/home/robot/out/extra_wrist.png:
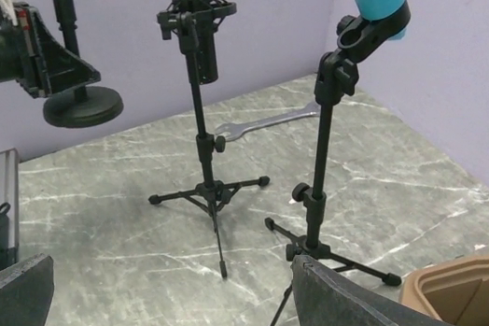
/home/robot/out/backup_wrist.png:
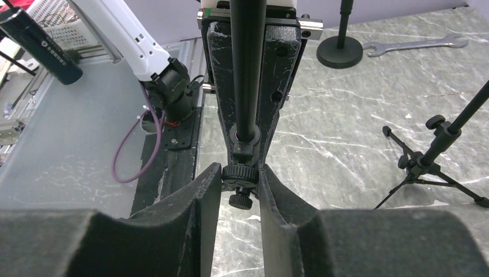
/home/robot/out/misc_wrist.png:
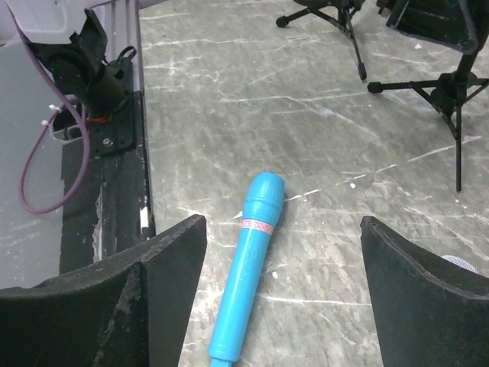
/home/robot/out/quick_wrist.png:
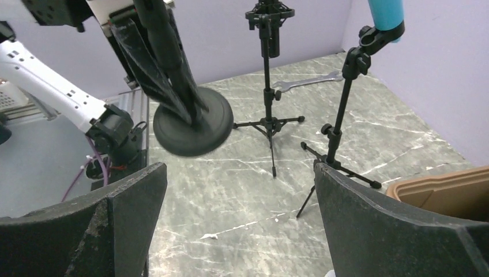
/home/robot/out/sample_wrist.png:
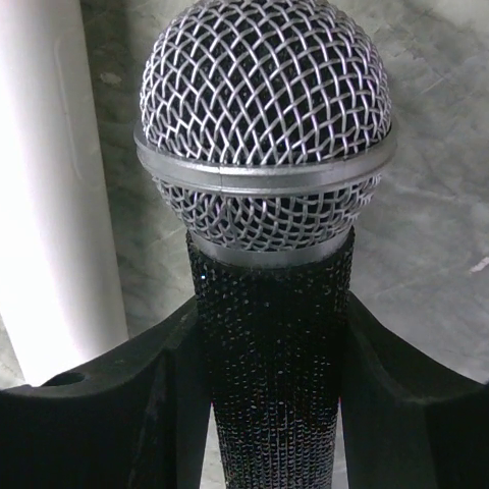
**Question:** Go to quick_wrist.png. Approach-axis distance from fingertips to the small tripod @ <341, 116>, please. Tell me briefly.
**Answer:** Approximately 20.0cm.

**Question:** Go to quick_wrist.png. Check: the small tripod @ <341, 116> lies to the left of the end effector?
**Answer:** No.

